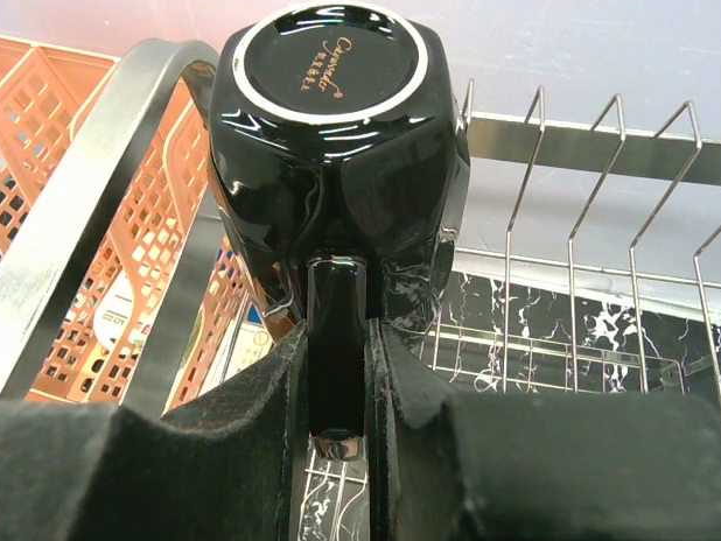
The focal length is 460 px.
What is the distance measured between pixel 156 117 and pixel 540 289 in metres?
0.510

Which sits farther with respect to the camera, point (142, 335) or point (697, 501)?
point (142, 335)

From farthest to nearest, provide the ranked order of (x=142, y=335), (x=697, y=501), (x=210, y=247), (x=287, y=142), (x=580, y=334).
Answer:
(x=580, y=334)
(x=142, y=335)
(x=210, y=247)
(x=287, y=142)
(x=697, y=501)

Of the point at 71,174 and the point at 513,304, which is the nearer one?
the point at 71,174

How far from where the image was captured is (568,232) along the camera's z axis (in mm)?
506

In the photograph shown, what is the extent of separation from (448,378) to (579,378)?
0.149m

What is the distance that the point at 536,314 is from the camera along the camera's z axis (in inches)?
21.79

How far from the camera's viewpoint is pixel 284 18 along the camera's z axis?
12.5 cm

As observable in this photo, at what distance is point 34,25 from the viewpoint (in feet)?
1.478

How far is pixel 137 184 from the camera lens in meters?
0.438

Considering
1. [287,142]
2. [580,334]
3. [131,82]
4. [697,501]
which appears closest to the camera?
[697,501]

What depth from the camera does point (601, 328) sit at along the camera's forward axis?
54.2 centimetres

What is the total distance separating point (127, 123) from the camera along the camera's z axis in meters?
0.150

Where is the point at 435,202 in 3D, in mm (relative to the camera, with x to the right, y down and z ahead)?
(20, -18, 123)

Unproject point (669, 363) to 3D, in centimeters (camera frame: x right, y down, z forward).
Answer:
(35.5, 10.7, 51.8)

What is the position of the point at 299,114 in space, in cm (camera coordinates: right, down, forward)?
(-1.4, -3.6, 10.7)

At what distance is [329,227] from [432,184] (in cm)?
2.9

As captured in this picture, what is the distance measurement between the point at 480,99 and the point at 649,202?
205mm

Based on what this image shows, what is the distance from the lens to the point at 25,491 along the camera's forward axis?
0.029m

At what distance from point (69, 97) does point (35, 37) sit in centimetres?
9.4

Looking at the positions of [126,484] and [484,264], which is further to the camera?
[484,264]

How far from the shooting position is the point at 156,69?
0.163 m

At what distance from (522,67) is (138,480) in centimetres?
39.4
